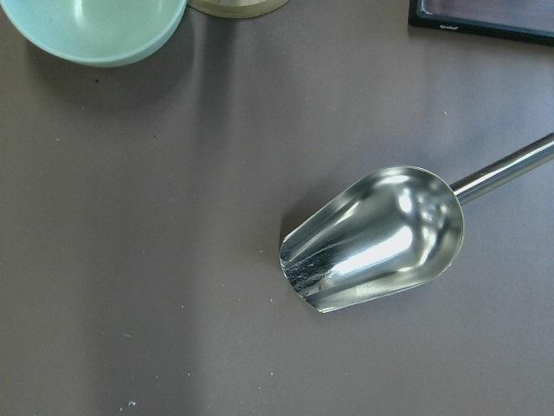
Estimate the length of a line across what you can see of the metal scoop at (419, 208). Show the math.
Real span ≈ 9.6 cm
Endpoints: (406, 166), (441, 272)
Span in pixels = sqrt((441 - 406)^2 + (272 - 166)^2) = 112 px
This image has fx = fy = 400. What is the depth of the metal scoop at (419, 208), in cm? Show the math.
Depth = focal length * real span / span in pixels = 400 * 9.6 / 112 = 34.3 cm
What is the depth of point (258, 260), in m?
0.374
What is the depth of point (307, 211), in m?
0.378
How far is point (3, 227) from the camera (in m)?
0.358
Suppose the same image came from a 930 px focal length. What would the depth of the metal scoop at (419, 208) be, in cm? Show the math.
Depth = focal length * real span / span in pixels = 930 * 9.6 / 112 = 79.7 cm
